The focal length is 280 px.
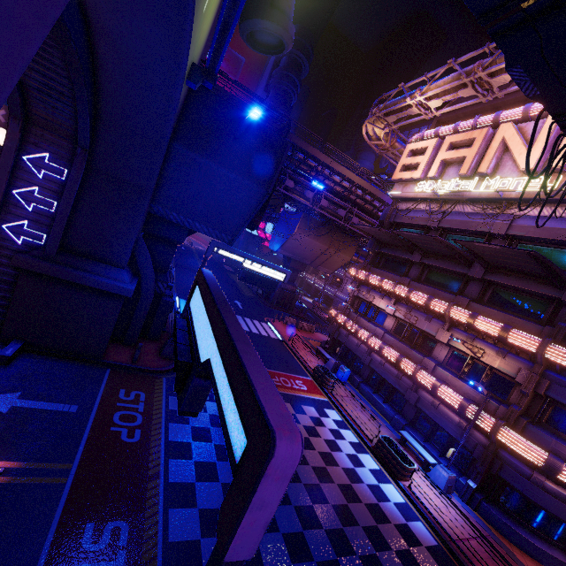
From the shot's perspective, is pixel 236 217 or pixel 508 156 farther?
pixel 508 156

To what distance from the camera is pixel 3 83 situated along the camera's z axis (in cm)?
116

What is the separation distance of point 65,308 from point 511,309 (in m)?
23.5

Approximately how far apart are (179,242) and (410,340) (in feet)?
59.4

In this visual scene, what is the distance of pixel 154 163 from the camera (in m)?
12.1

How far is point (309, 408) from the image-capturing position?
18.0 m

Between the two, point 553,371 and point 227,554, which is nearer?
point 227,554

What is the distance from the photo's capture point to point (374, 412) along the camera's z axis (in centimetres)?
2091

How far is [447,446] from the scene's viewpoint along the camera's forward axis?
673 inches

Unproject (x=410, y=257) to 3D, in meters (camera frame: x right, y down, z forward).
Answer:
(10.57, -2.08, 23.41)

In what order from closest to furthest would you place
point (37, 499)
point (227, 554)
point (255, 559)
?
point (227, 554), point (37, 499), point (255, 559)

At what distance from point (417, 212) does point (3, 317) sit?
27.5m

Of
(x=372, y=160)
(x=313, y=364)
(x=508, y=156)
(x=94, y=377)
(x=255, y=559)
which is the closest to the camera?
(x=255, y=559)

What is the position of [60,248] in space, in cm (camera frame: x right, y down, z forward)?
(-962, -147, 1224)

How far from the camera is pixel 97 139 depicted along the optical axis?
11258mm

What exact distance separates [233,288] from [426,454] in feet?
103

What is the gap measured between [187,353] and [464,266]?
66.6 feet

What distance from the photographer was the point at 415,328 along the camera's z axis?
2158cm

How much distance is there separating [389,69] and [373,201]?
5741 centimetres

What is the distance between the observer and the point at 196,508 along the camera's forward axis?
9.01 m

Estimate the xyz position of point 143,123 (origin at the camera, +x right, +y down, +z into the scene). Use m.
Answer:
(-5.25, -6.02, 10.67)

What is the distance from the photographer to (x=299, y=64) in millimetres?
59188

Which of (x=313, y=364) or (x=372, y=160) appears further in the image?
(x=372, y=160)
